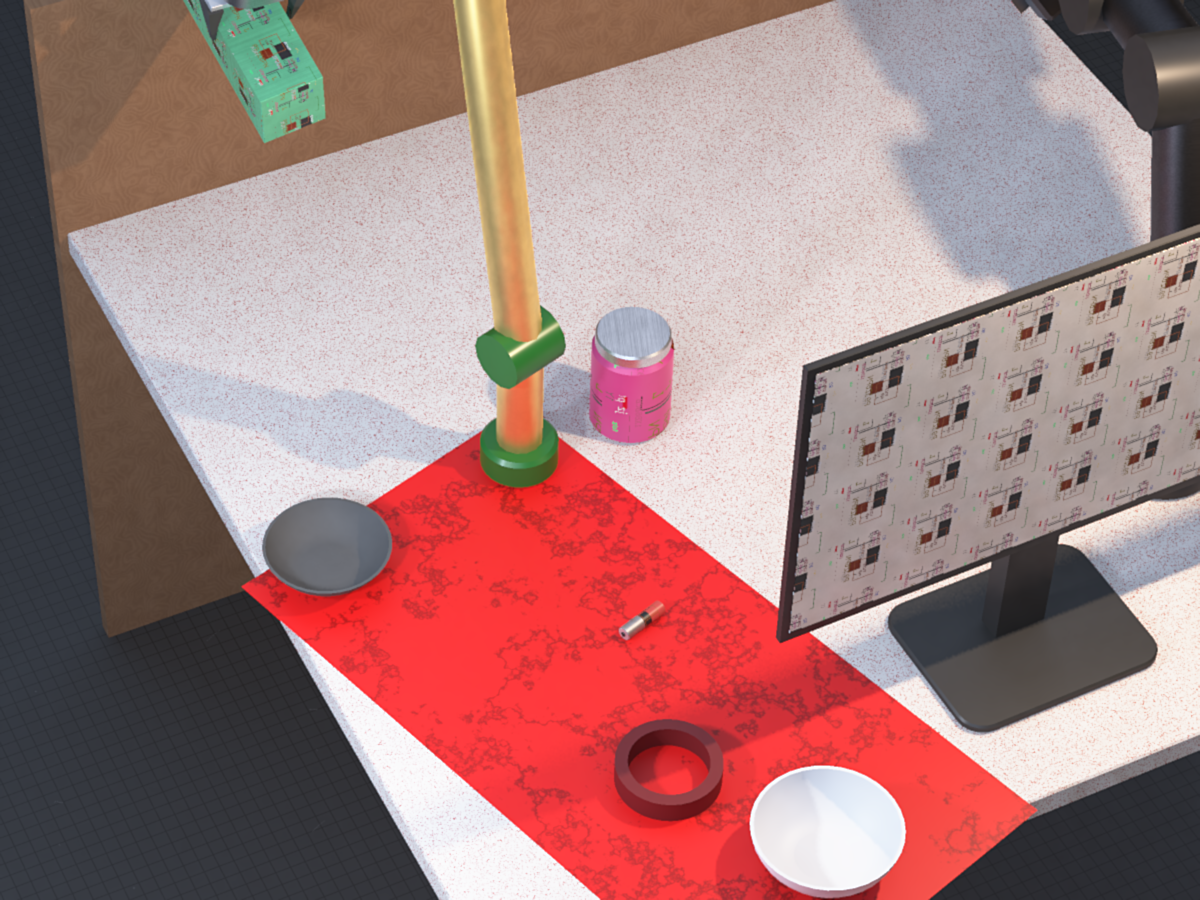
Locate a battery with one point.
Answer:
(642, 620)

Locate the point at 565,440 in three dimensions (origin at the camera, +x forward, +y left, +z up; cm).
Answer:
(330.9, 3.5, 1.0)

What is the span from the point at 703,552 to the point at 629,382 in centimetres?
18.4

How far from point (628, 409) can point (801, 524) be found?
1.530 feet

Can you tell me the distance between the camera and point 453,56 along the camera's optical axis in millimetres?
3589

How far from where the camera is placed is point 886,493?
9.400 ft

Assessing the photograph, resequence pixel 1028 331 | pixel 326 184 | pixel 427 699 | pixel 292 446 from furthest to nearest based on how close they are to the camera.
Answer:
pixel 326 184 > pixel 292 446 > pixel 427 699 > pixel 1028 331

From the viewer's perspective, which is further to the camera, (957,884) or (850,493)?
(957,884)

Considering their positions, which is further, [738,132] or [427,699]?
[738,132]

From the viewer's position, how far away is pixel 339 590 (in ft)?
10.235

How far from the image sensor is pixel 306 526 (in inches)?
126.00

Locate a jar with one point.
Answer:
(631, 375)

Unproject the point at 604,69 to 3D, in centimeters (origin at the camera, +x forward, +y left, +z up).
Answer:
(371.1, -0.5, 43.0)

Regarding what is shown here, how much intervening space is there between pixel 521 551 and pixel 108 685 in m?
0.898

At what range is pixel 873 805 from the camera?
296.4 cm

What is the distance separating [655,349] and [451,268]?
34.1cm

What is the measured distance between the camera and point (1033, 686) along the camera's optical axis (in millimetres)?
3089

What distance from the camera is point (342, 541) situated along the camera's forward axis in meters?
3.201

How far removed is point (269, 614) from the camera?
400.4 centimetres
